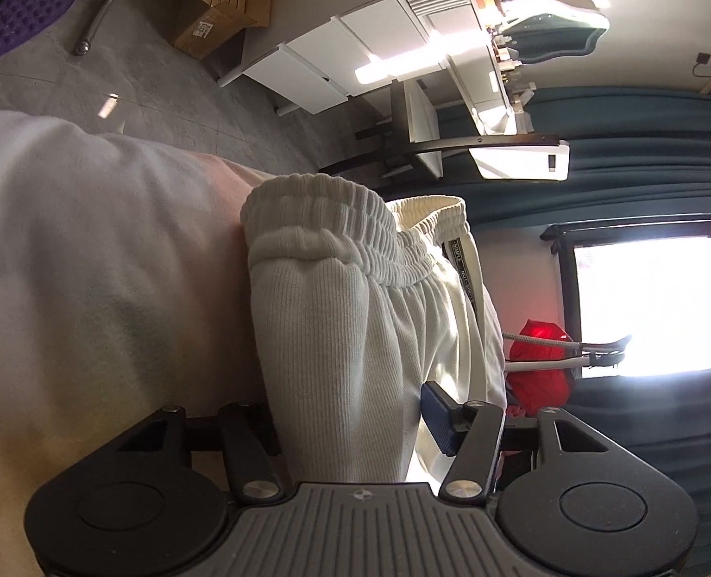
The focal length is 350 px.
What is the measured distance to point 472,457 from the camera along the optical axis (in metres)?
0.07

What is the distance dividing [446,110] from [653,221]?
1331 millimetres

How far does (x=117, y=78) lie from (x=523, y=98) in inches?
63.97

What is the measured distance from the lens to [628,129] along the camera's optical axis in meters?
1.27

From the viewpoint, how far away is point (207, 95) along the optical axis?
898mm

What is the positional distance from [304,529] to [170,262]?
11.9 centimetres

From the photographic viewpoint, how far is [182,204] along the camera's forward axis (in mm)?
149

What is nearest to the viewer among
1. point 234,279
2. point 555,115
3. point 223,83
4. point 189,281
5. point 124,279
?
point 124,279

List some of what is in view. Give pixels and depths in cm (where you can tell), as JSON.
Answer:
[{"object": "cardboard box", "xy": [220, 20]}, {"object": "pale bed sheet", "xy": [105, 261], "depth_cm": 10.3}]

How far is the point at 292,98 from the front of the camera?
41.89 inches

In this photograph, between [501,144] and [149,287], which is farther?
[501,144]

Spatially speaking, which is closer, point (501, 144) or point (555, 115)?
point (501, 144)

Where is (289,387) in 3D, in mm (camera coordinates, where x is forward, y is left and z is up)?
(105, 21, -31)

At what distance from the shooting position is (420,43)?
80.7 centimetres

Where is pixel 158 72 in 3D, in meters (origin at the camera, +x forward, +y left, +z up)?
(0.728, 0.568, 0.628)

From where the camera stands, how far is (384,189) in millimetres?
1730

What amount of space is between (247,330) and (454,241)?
344 mm

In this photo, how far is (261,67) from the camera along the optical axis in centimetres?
87.1
